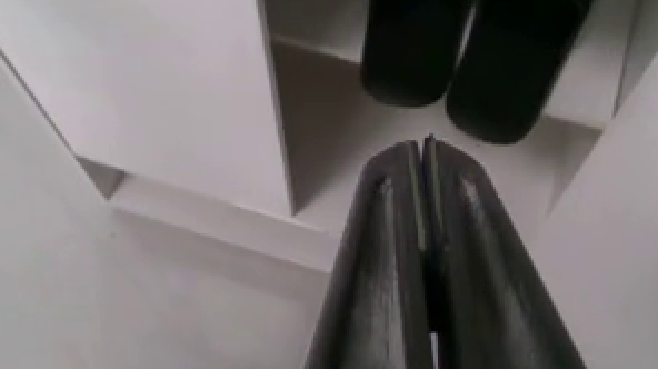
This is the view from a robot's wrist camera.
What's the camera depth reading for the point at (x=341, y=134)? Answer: 90.2 centimeters
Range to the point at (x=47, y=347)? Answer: 96.2 centimeters
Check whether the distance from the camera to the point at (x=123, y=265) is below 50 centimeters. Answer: no
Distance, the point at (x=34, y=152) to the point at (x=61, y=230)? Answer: 13.6 centimeters
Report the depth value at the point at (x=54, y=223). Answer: 103.5 centimeters
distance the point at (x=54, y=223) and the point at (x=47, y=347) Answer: 17.6 centimeters
